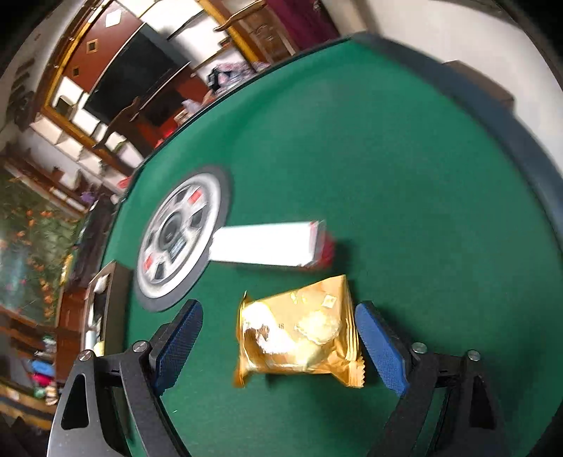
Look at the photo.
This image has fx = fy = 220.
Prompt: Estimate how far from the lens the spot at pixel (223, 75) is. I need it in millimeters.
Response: 1250 millimeters.

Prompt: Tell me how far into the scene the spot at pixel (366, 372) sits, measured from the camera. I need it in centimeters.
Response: 10.4 centimeters.

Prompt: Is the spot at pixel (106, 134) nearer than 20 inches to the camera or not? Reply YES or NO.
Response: NO.

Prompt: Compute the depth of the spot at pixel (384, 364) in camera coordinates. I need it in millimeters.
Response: 73 millimeters.

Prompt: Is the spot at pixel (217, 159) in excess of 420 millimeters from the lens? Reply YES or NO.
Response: NO.

